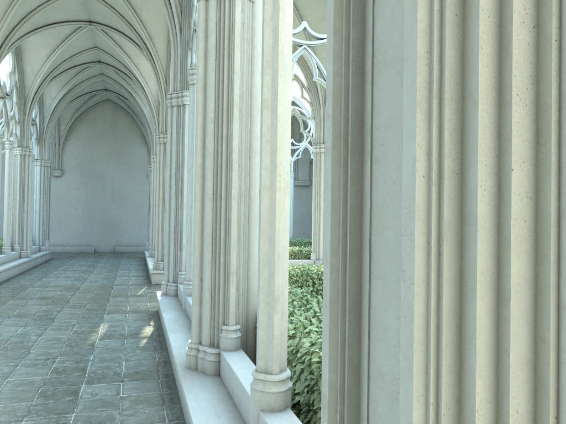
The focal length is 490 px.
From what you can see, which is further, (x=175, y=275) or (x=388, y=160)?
(x=175, y=275)

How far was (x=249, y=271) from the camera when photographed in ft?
15.2

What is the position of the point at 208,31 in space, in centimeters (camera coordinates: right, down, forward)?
(-70, -169, 459)

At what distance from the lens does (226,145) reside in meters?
4.45

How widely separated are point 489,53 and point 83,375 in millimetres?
5643

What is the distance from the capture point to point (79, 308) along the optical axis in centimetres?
942

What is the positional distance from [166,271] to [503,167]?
8.58m

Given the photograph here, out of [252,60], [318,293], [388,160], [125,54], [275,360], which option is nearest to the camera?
[388,160]

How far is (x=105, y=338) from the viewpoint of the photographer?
7116 mm

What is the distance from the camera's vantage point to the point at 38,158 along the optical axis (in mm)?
19655

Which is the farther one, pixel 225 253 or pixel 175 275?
pixel 175 275

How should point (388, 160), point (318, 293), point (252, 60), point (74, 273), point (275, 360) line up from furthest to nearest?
point (74, 273)
point (318, 293)
point (252, 60)
point (275, 360)
point (388, 160)

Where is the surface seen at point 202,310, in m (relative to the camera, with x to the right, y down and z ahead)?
(-0.76, 0.92, 4.57)

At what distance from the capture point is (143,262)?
1951 cm

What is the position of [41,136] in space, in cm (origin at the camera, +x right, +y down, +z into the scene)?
(-972, -304, 1975)

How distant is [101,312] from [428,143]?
360 inches

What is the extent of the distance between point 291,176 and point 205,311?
1910cm

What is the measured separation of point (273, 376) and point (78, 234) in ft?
78.4

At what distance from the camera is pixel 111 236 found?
82.1 ft

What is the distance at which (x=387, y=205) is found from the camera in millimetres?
1165

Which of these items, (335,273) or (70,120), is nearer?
(335,273)

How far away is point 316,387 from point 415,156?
2.57 metres

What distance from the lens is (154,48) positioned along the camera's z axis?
42.5ft
